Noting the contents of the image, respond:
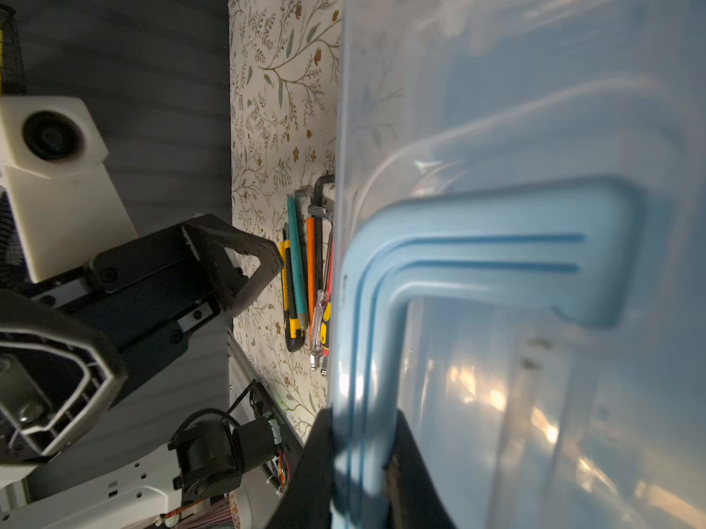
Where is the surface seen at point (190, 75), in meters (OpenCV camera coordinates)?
(-0.309, -0.339, 0.571)

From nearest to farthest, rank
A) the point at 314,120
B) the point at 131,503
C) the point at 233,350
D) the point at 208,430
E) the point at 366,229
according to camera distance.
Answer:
the point at 366,229
the point at 314,120
the point at 131,503
the point at 208,430
the point at 233,350

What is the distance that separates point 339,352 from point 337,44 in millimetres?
313

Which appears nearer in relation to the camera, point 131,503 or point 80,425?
point 80,425

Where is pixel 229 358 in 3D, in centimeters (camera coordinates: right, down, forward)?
(-30.6, 21.7, 75.4)

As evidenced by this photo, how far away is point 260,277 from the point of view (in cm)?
17.2

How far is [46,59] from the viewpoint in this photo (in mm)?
461

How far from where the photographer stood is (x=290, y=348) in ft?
1.340

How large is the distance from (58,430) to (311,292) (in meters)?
0.248

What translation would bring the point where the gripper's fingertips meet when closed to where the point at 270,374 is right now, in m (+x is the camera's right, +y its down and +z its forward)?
(-0.146, 0.131, 0.432)

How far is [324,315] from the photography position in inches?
13.19

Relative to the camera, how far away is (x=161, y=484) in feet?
1.251

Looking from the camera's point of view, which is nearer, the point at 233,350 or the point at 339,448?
the point at 339,448

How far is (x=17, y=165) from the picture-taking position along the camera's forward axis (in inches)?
5.37

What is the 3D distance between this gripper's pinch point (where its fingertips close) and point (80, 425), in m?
0.113

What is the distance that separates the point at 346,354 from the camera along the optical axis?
70mm

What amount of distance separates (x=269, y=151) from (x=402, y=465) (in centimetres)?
45.1

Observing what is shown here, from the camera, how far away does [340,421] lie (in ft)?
0.239

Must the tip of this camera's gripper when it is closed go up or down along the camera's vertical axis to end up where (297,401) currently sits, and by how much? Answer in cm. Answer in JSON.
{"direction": "down", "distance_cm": 14.0}

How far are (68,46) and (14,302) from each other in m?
0.579

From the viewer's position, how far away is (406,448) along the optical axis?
0.219ft

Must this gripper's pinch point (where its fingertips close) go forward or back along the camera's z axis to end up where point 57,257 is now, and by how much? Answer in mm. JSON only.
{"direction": "forward", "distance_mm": 62}

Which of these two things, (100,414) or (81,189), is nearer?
(100,414)

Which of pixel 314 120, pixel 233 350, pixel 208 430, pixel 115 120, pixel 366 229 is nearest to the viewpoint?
pixel 366 229

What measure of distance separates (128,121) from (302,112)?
1.253 feet

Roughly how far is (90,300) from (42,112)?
0.284 ft

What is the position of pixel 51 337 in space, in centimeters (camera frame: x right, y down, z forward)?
(-10.1, 2.3, 10.4)
